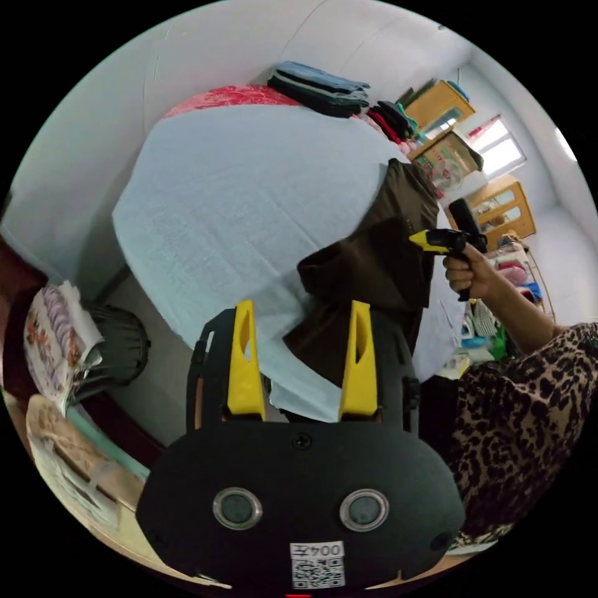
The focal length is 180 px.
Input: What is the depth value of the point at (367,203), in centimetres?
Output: Approximately 35 cm.
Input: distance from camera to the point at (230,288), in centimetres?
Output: The point at (230,288) sits about 19 cm away.
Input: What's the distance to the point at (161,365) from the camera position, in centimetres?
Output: Looks like 72 cm.
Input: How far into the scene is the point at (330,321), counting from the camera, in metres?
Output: I'd say 0.22 m.
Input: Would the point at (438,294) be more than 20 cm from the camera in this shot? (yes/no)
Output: yes
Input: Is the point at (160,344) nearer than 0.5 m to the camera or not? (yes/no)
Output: no
